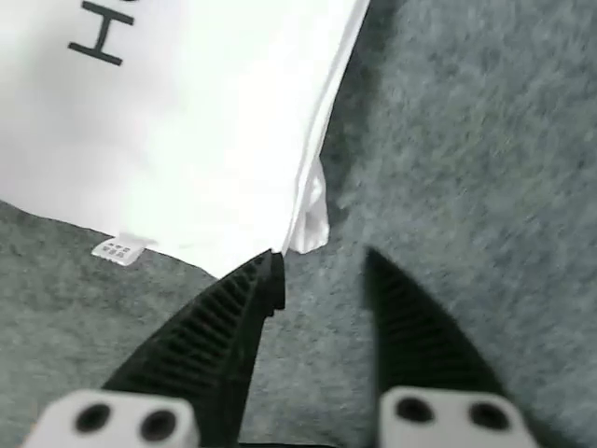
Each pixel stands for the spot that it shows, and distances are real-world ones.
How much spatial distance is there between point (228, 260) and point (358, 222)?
6.1 cm

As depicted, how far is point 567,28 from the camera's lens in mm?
154

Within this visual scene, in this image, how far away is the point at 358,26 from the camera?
6.05 inches

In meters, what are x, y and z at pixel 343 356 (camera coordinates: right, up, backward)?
(0.026, -0.071, -0.217)

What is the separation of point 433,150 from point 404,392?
0.12 metres

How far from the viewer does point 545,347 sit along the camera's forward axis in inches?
8.34

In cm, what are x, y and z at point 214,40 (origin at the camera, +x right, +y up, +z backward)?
(-2.9, 6.4, -15.4)

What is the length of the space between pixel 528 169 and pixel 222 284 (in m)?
0.14

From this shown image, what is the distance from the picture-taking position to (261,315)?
116mm

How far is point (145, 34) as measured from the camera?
0.511ft

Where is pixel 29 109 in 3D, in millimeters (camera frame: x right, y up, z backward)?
(-104, 43, -168)

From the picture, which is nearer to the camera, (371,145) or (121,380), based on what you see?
(121,380)

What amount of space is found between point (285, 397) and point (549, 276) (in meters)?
0.14

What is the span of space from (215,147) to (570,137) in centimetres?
14.1

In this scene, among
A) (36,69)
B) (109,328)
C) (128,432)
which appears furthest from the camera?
(109,328)

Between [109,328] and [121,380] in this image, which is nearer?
[121,380]

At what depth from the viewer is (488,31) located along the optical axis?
15.5 centimetres

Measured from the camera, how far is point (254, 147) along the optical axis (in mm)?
168

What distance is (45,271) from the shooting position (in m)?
0.20

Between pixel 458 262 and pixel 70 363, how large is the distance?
0.20 metres

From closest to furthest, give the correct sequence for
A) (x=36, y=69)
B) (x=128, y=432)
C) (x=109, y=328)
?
(x=128, y=432)
(x=36, y=69)
(x=109, y=328)

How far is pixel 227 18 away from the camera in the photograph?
151 millimetres

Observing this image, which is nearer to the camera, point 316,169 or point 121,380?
point 121,380
